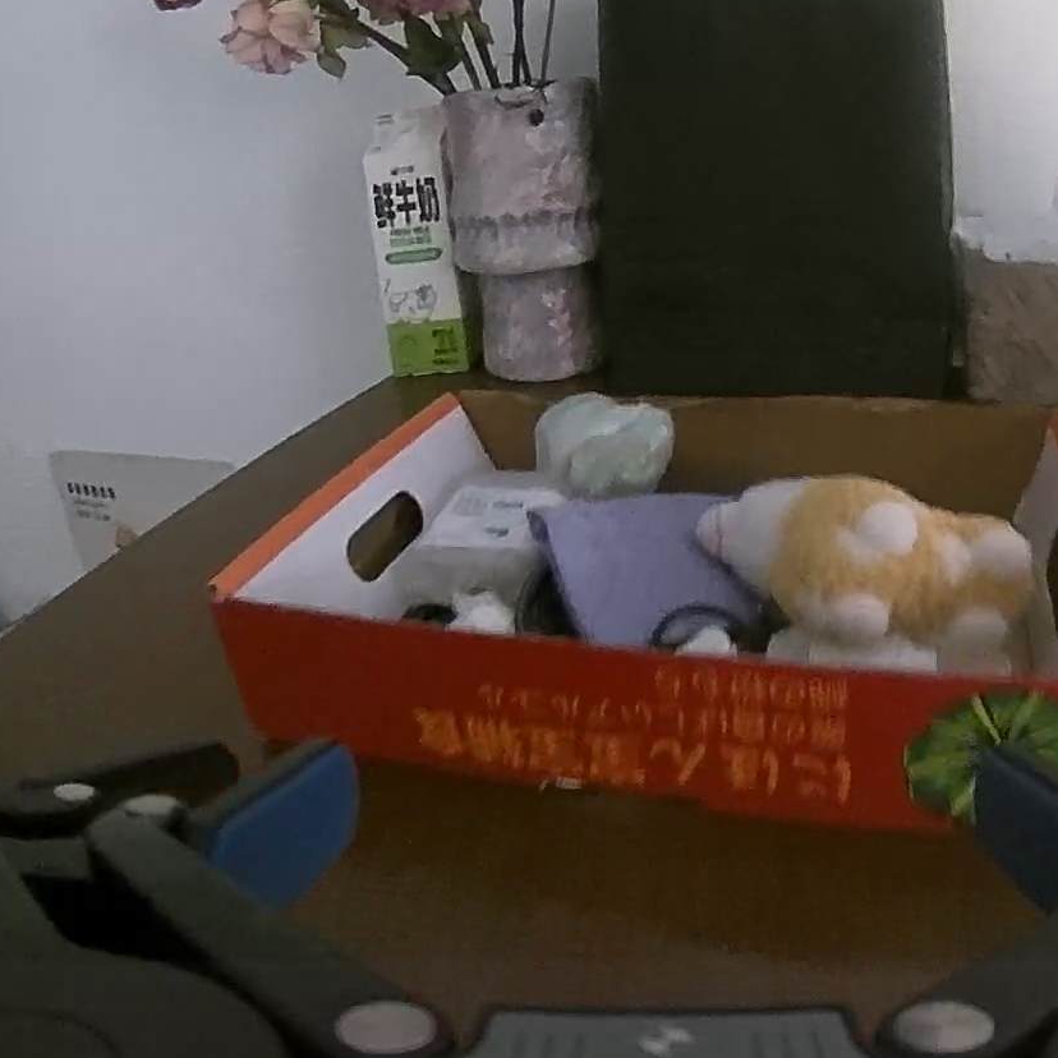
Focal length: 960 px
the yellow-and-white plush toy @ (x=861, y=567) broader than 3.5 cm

Yes.

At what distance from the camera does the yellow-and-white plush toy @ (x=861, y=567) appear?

32.4 cm.

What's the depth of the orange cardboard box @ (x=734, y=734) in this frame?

29.6 cm.

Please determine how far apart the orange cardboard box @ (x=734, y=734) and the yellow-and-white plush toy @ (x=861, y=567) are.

7.4 cm.

